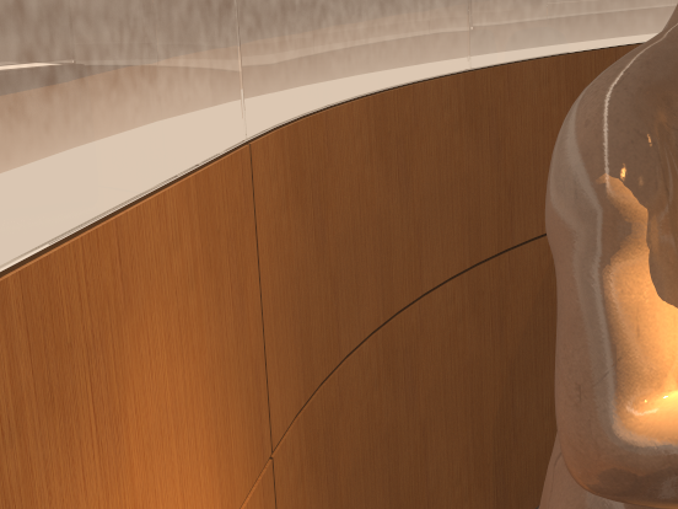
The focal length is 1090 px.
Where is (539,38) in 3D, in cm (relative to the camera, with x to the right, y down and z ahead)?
(57, -61, 312)

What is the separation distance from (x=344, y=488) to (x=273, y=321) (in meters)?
0.60

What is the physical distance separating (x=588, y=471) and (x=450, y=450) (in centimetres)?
201

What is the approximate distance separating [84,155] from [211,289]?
43 centimetres

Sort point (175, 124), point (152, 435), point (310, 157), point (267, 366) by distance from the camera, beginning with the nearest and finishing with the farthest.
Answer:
point (152, 435)
point (175, 124)
point (267, 366)
point (310, 157)

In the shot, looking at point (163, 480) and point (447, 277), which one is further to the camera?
point (447, 277)

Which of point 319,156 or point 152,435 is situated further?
point 319,156

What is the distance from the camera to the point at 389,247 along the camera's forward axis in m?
2.47

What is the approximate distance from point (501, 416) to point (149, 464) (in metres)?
2.04

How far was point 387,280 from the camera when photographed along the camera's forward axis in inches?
97.2

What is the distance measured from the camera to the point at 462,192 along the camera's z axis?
9.29ft

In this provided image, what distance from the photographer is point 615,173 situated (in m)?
0.90

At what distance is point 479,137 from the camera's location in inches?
114

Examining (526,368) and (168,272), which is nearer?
(168,272)

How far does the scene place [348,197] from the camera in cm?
223

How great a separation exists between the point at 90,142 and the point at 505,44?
2.06 metres

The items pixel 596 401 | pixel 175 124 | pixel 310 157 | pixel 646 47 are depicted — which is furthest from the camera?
pixel 310 157

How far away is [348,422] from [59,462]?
1.30m

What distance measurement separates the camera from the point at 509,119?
3.02 metres

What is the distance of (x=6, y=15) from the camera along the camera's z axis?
0.92m

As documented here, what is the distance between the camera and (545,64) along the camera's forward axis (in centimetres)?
315

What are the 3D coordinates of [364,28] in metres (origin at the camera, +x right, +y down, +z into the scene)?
(0.05, -0.48, 2.29)

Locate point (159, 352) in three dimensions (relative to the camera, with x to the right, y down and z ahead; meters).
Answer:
(-0.21, 0.11, 1.27)
